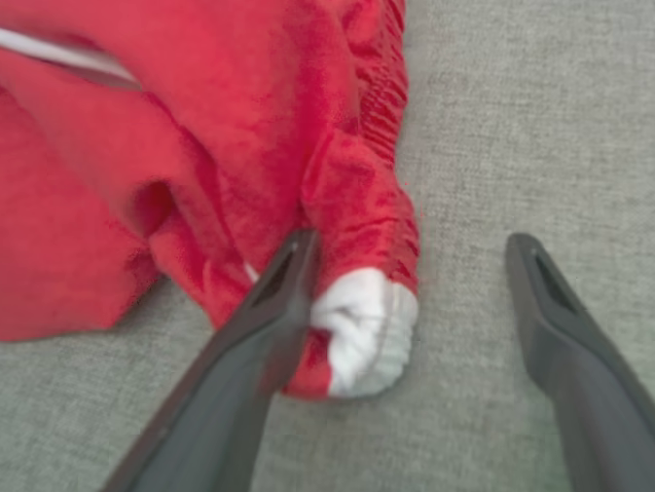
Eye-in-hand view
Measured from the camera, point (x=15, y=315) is 0.126 m away.
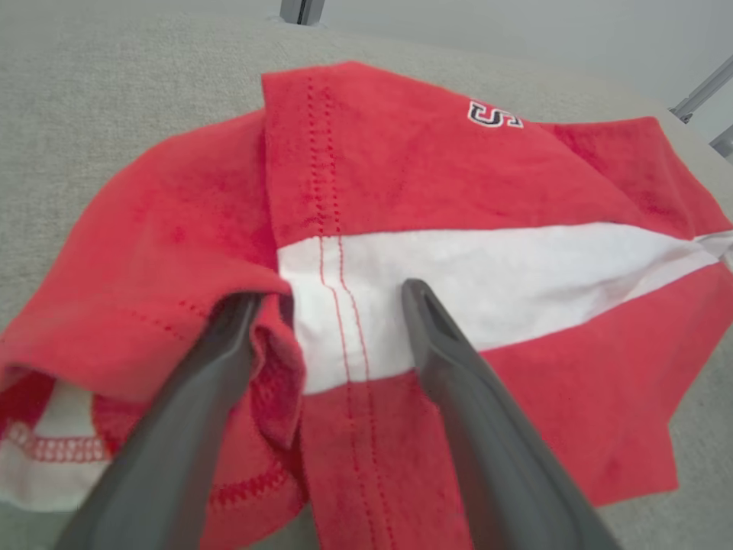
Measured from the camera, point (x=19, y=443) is 0.085 m away.
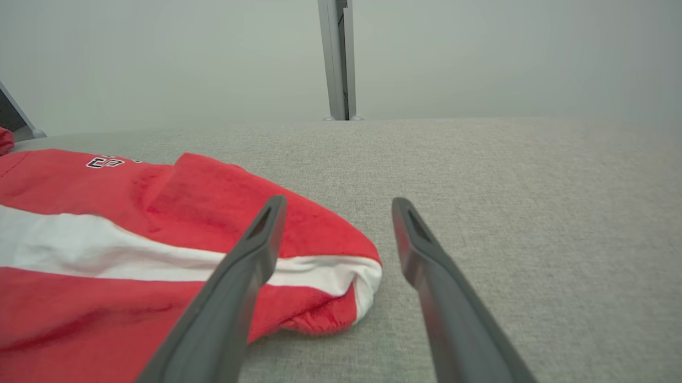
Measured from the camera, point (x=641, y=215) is 0.184 m away.
